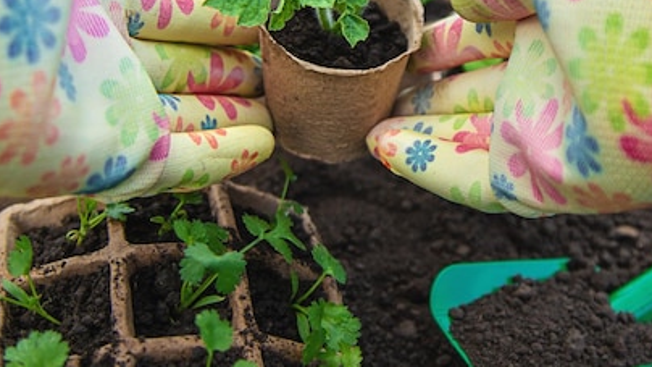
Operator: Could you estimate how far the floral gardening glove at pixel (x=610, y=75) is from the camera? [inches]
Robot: 19.0
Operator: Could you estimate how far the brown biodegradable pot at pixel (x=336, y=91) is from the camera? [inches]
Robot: 22.4
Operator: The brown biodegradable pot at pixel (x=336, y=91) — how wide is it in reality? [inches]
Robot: 2.4
